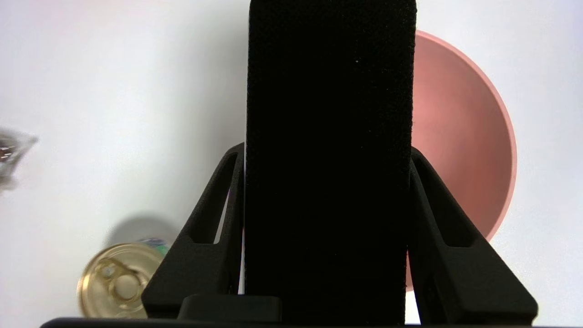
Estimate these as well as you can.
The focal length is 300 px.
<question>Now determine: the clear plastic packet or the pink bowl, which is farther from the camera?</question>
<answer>the clear plastic packet</answer>
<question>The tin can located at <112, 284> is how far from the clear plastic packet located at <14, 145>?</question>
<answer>6.0 in</answer>
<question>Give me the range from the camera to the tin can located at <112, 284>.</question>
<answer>8.0 in</answer>
